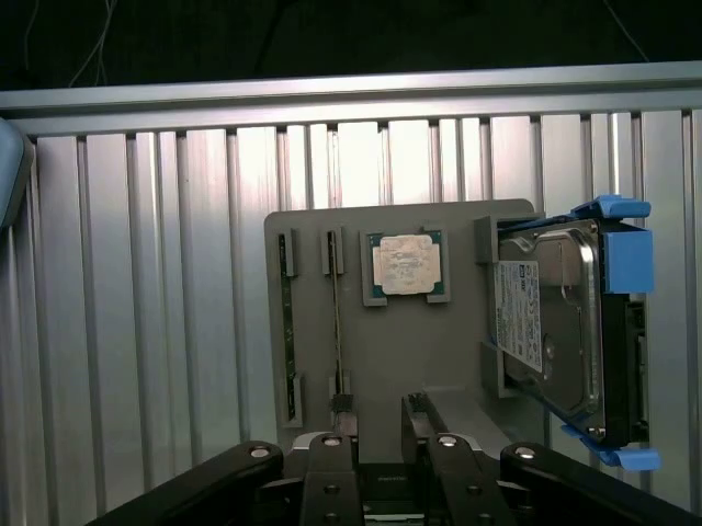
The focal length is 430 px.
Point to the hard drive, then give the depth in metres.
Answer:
(547,318), 0.226 metres

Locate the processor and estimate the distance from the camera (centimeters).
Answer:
(405, 266), 31.7 centimeters

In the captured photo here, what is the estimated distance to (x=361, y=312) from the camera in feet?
1.085

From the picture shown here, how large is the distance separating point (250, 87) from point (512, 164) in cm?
21.4

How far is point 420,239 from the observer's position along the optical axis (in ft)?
1.039

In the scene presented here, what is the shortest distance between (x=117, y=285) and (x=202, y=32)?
1047 millimetres

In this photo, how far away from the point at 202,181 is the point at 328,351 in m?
0.166

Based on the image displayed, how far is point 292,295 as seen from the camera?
33.3 centimetres

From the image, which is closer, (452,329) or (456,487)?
(456,487)

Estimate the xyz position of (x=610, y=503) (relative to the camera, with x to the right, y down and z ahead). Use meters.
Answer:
(0.050, 0.045, 0.081)

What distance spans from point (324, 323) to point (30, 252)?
242mm

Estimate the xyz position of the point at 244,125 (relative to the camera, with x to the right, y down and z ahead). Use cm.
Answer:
(-8.3, -11.3, 33.9)

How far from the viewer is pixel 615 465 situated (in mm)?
182

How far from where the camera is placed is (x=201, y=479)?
89mm

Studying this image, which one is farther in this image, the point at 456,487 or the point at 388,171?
the point at 388,171

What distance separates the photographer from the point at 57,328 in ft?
1.119

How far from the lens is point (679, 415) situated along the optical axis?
1.114ft

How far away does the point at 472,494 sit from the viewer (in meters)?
0.084

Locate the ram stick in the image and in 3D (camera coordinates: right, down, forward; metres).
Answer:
[337,318], at (-0.009, 0.037, 0.325)
